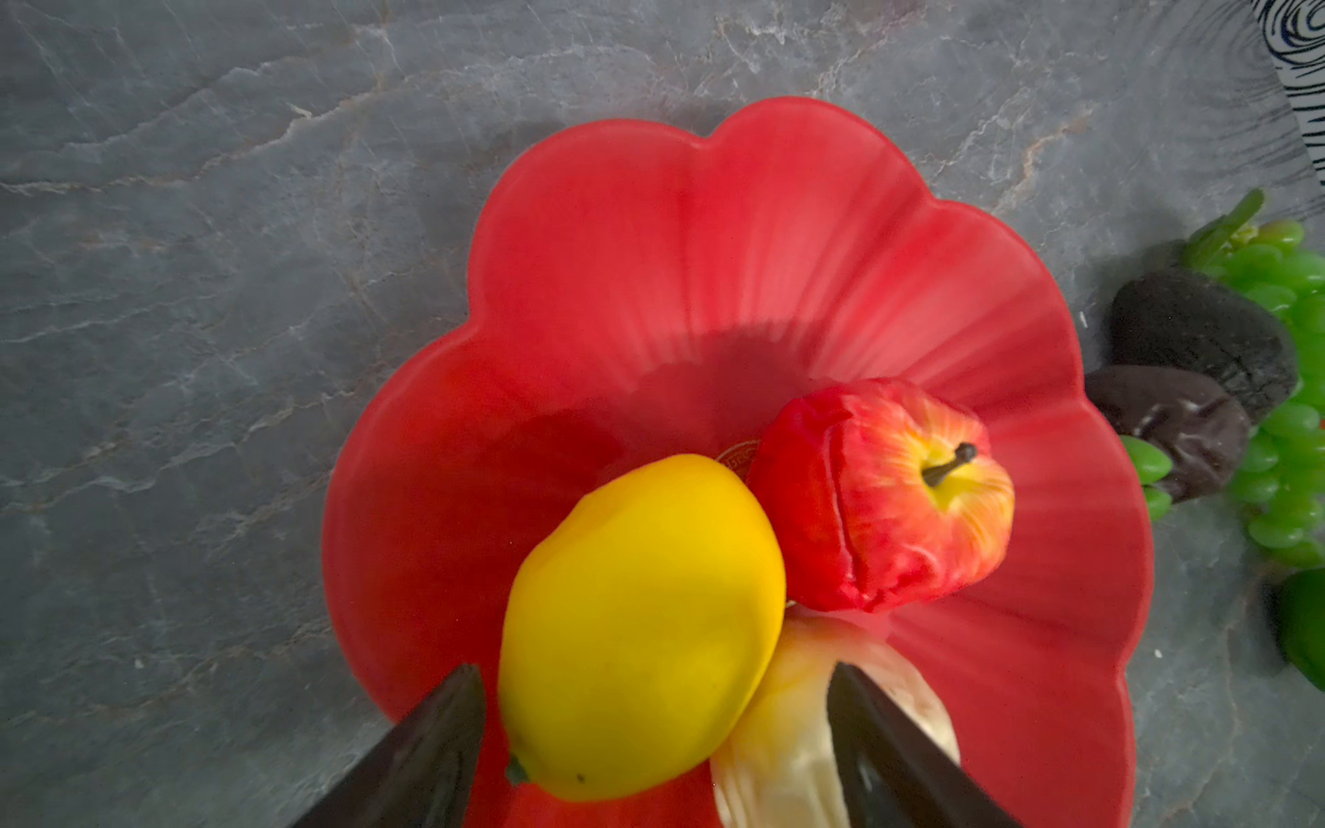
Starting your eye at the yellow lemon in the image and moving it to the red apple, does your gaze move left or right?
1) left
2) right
2)

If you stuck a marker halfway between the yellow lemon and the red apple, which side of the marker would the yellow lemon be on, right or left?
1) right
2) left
2)

